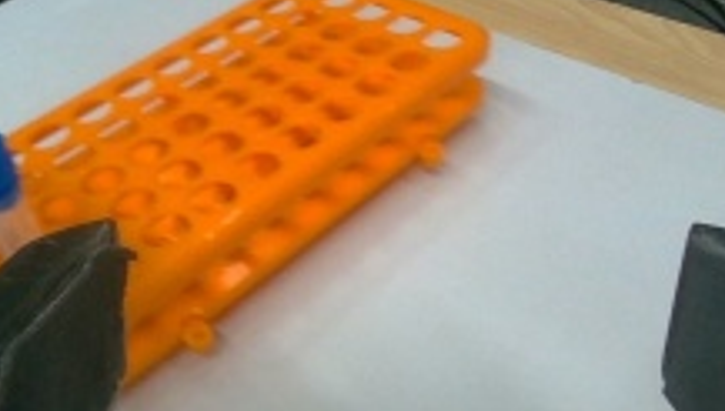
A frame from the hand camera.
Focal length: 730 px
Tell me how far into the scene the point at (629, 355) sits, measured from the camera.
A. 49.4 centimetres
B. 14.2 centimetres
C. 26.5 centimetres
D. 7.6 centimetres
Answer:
C. 26.5 centimetres
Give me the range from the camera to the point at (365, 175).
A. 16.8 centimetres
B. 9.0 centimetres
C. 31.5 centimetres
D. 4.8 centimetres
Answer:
C. 31.5 centimetres
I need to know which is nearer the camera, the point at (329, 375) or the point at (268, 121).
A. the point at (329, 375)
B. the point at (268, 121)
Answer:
A. the point at (329, 375)
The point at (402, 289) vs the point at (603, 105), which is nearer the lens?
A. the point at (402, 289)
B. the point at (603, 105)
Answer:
A. the point at (402, 289)
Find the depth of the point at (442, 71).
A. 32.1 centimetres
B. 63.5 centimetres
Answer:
A. 32.1 centimetres
